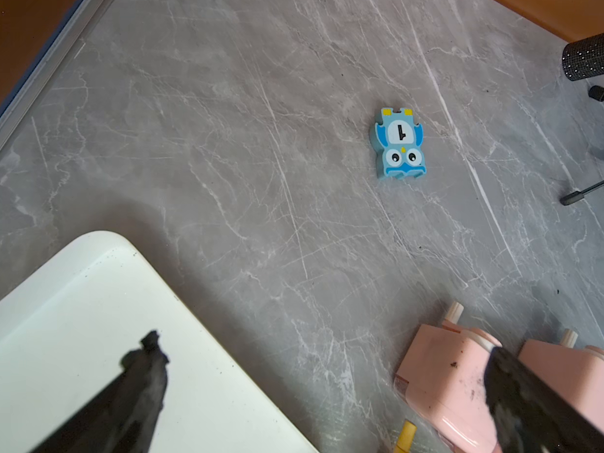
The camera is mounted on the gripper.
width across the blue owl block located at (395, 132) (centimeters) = 5.4
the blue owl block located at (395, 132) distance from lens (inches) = 13.5
